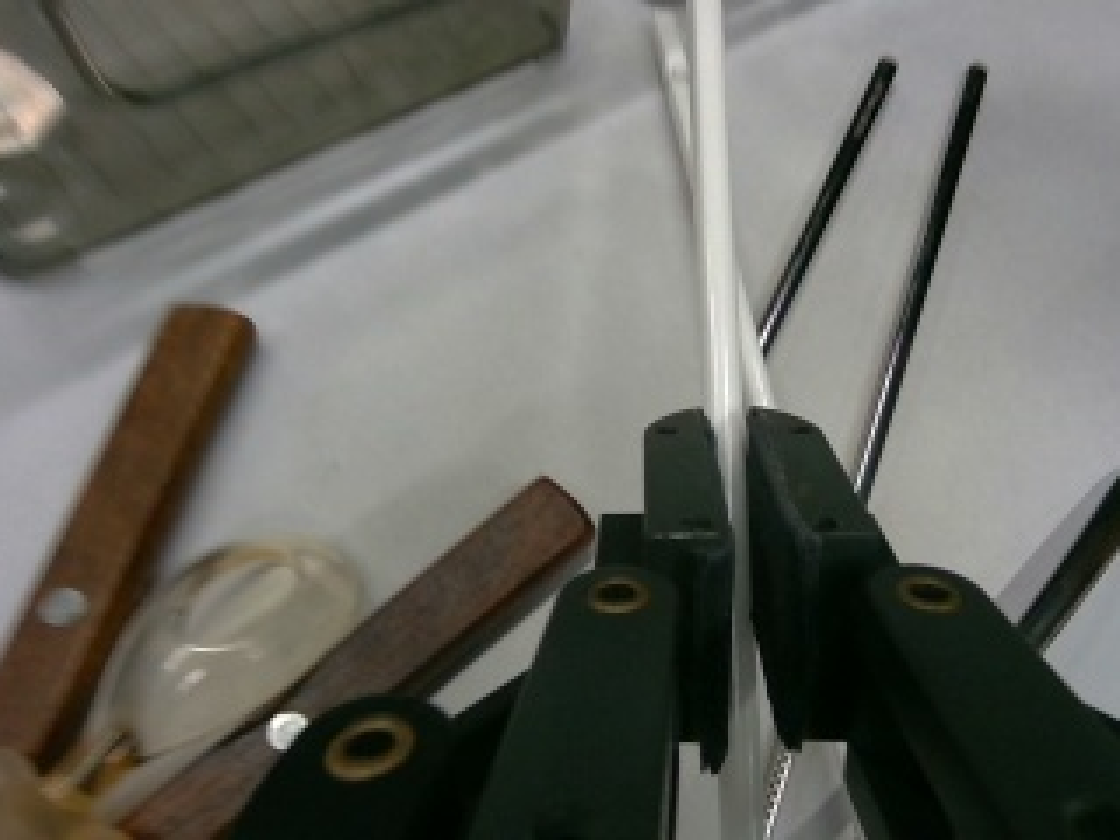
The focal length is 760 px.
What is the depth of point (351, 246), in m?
0.173
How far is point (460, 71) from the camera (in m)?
0.191
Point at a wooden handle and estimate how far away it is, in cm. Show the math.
Location: (78, 603)
Opposite edges: (11, 747), (223, 313)
Apparent size = sqrt((223 - 11)^2 + (747 - 313)^2) = 483 px
Real size: about 7.9 cm
Distance from the camera = focal length * real size / apparent size = 760 * 7.9 / 483 = 12.4 cm
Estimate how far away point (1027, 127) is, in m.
0.242
